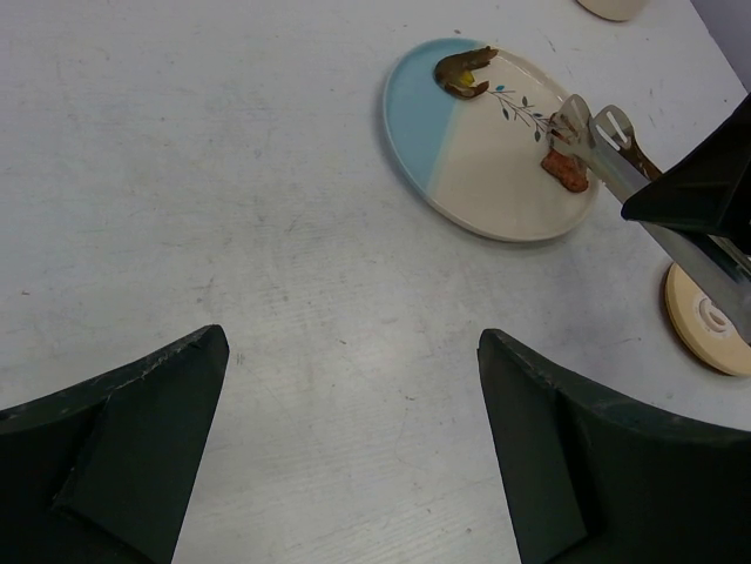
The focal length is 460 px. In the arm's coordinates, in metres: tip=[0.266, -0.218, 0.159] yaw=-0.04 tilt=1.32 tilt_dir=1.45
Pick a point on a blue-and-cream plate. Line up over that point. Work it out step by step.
Blue-and-cream plate: at (471, 155)
Going straight down, the gripper lands at: (284, 408)
Gap right in the image ~ 0.136 m
Gap up in the image ~ 0.213 m
Image right, in the arm's axes = (cos(yaw), sin(yaw)) = (cos(-0.04), sin(-0.04)) = (0.999, -0.040)
Image up, in the arm's axes = (-sin(yaw), cos(yaw)) = (0.040, 0.999)
Move = gap right * image right + gap up * image up = 0.136 * (0.999, -0.040) + 0.213 * (0.040, 0.999) = (0.144, 0.207) m
Goal = tip + move = (0.266, -0.218) + (0.144, 0.207) = (0.410, -0.011) m
Length of the move = sqrt(0.144**2 + 0.207**2) = 0.252 m
Already lined up (within 0.02 m)? 0.252 >= 0.02, so no
